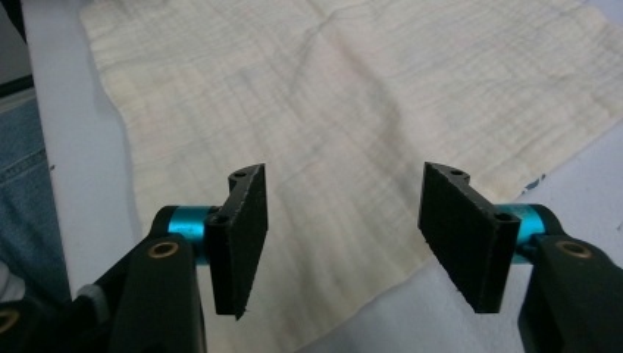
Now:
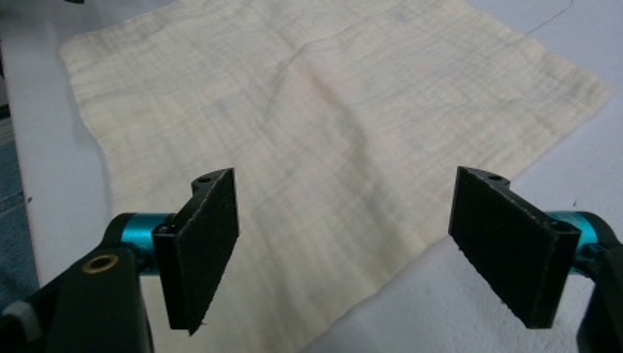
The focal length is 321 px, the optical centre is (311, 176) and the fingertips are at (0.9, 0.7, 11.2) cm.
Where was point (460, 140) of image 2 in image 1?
[504, 119]
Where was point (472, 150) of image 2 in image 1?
[517, 131]
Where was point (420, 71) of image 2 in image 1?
[461, 42]
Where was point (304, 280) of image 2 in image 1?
[330, 262]
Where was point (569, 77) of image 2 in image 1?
out of view
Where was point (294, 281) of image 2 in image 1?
[319, 263]
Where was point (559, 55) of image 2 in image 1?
[620, 26]
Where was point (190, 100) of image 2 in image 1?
[212, 69]
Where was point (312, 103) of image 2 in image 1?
[341, 75]
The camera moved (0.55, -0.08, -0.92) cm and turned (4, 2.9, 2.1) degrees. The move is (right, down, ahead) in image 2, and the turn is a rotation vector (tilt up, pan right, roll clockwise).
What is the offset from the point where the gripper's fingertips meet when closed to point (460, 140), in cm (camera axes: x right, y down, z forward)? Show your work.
Same point in image 1: (504, 119)
Lens distortion: small
With the camera's turn undone = (504, 119) rotated by (-4, -2.9, -2.1) degrees = (479, 137)
Parallax in x = 479 - 460 = 19 px
Pixels from centre = 479 - 311 = 168 px
Depth = (focal length · move right - pixels from centre · move ahead) / parallax = (321 · 0.55 - 168 · (-0.92)) / 19 = (176.55 - (-154.56)) / 19 = 331.11 / 19 = 17.4 cm
Right of the camera = (x - centre x) · depth / focal length = (460 - 311) · 17.4 / 321 = 8.1 cm
Down from the camera = (y - centre y) · depth / focal length = (140 - 176) · 17.4 / 321 = -2.0 cm
From the fingertips = (right, down, depth) - fingertips = (8.1, -2.0, 17.4) - (0.9, 0.7, 11.2) = (7.2, -2.7, 6.2) cm
Between the fingers? no
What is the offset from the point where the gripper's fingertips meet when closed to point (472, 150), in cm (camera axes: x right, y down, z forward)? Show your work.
Same point in image 1: (517, 131)
Lens distortion: small
With the camera's turn undone = (517, 131) rotated by (-4, -2.9, -2.1) degrees = (492, 148)
Parallax in x = 492 - 472 = 20 px
Pixels from centre = 492 - 311 = 181 px
Depth = (focal length · move right - pixels from centre · move ahead) / parallax = (321 · 0.55 - 181 · (-0.92)) / 20 = (176.55 - (-166.52)) / 20 = 343.07 / 20 = 17.2 cm
Right of the camera = (x - centre x) · depth / focal length = (472 - 311) · 17.2 / 321 = 8.6 cm
Down from the camera = (y - centre y) · depth / focal length = (150 - 176) · 17.2 / 321 = -1.4 cm
From the fingertips = (right, down, depth) - fingertips = (8.6, -1.4, 17.2) - (0.9, 0.7, 11.2) = (7.7, -2.1, 6.0) cm
Between the fingers? no
